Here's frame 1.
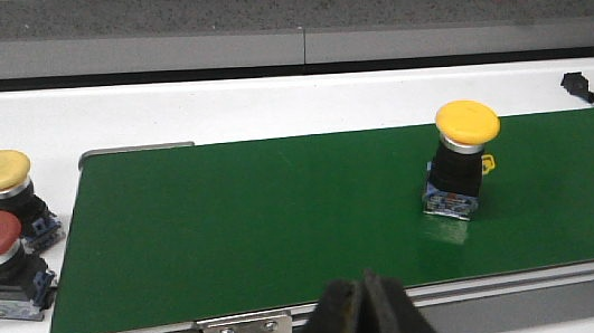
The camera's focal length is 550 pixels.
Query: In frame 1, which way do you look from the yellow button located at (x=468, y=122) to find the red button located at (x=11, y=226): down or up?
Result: Down.
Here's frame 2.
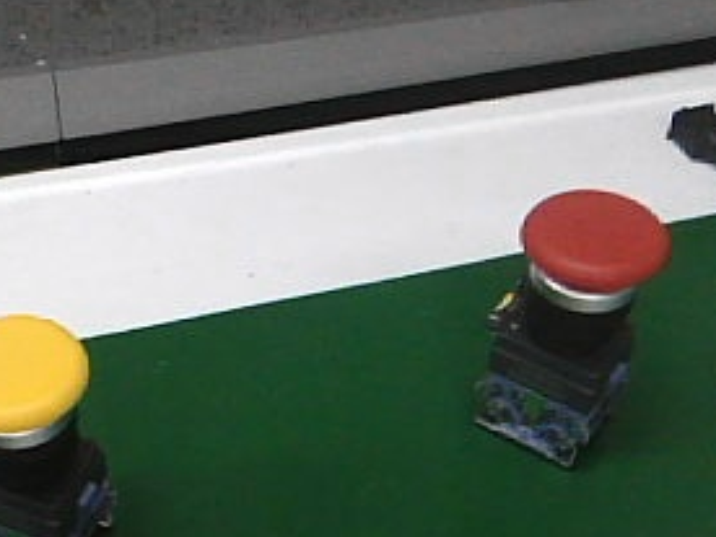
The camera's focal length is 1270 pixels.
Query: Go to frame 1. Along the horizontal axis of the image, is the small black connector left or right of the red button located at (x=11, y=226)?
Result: Right.
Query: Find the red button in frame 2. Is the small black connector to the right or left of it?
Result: Right.
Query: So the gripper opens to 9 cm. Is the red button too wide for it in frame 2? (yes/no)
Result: No.
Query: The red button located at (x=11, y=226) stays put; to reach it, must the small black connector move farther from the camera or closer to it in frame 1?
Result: Closer.
